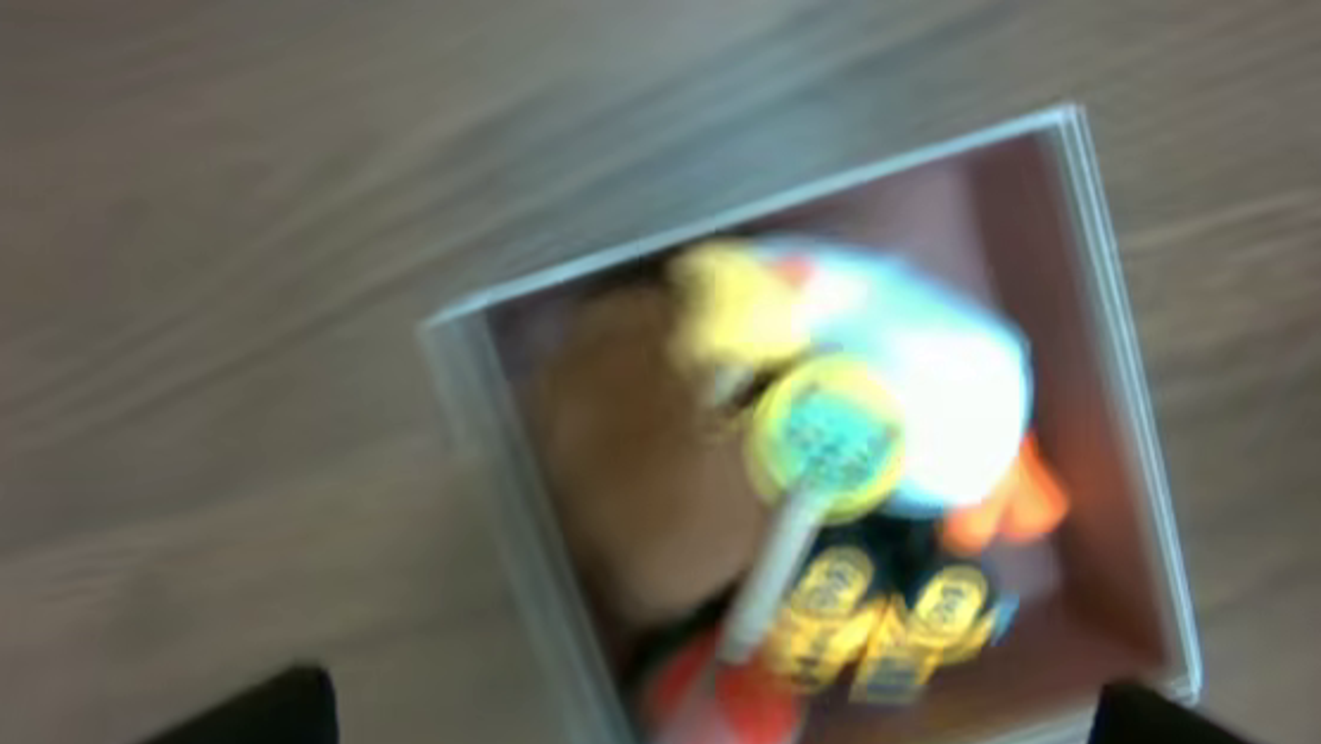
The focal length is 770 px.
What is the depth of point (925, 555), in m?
0.270
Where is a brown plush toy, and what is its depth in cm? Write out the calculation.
Position in the image: (659, 507)
Edges: (584, 304), (697, 605)
Apparent size = √((697 − 584)² + (605 − 304)²) = 322 px
Actual size ≈ 10.5 cm
Distance from the camera = focal length × actual size / apparent size = 770 × 10.5 / 322 = 25.1 cm
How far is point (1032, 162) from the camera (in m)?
0.254
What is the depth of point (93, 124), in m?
0.288
